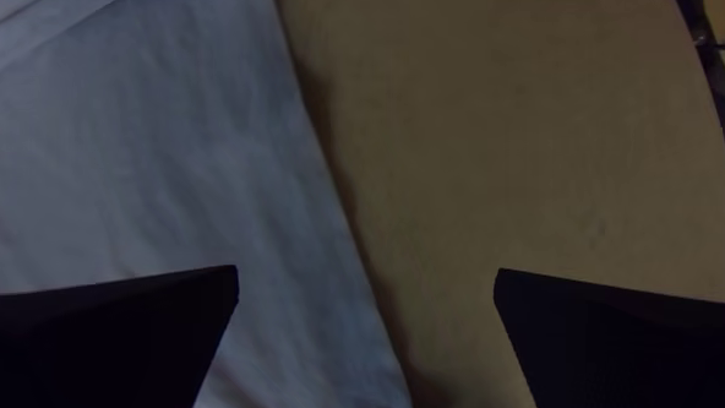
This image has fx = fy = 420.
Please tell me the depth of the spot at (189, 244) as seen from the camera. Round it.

22 cm

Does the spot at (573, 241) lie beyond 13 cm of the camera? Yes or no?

yes

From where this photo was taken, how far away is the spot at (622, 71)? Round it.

23 cm

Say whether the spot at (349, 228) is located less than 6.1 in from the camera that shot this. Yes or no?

no

